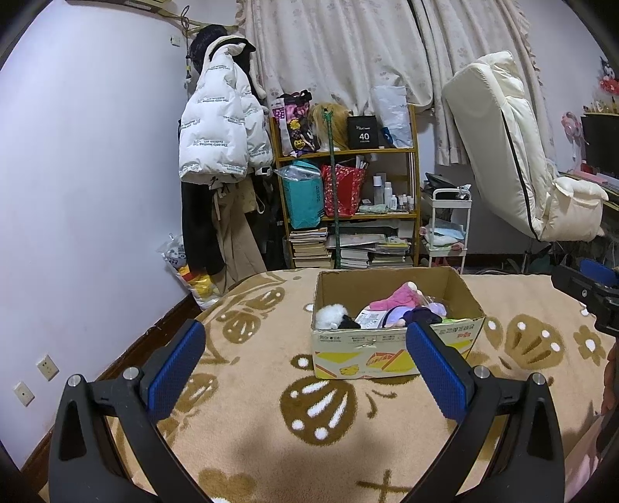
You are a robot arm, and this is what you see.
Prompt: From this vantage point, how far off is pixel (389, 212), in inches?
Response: It's 44.8 inches away.

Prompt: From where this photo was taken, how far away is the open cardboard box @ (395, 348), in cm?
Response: The depth is 27.7 centimetres.

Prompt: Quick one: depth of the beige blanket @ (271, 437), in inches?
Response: Close to 9.4 inches.

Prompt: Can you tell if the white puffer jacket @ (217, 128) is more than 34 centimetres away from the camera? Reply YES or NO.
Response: YES

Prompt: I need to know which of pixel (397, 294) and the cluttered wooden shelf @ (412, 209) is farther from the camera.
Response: The cluttered wooden shelf @ (412, 209) is further.

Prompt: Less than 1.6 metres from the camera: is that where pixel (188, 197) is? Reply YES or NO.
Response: YES

